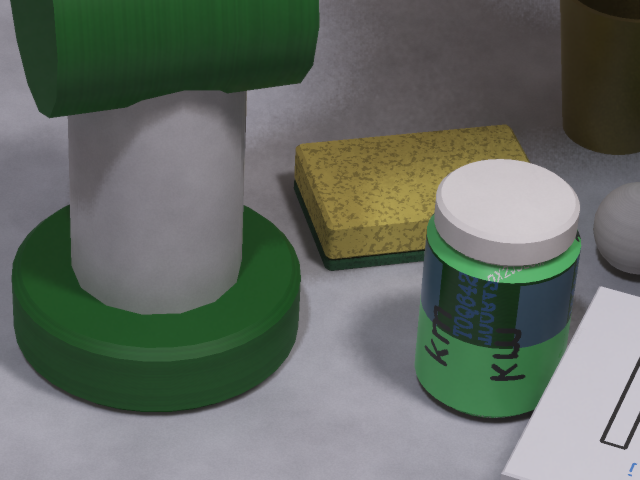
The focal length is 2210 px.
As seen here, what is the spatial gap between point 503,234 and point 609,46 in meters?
0.213

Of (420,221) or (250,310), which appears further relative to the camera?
(420,221)

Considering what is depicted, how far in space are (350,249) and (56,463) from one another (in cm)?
18.5

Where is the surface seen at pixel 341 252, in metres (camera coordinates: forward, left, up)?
(1.015, -0.010, -0.006)

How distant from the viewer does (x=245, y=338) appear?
927 mm

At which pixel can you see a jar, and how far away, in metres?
(497, 286), 0.894 metres

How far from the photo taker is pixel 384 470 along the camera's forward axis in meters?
0.913

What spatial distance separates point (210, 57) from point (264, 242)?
14.5cm

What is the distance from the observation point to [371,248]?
3.338 feet

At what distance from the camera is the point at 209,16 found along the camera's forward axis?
84.2cm

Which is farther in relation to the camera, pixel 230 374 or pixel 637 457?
pixel 230 374

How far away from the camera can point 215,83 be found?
2.851 feet

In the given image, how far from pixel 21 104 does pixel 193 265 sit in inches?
9.30

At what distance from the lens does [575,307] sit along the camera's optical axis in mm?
1007

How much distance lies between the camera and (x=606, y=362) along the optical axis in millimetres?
847

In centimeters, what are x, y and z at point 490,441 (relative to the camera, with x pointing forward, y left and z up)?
(93.0, -7.2, -8.5)

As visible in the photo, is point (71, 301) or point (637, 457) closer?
point (637, 457)

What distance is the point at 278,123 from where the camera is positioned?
1119 mm
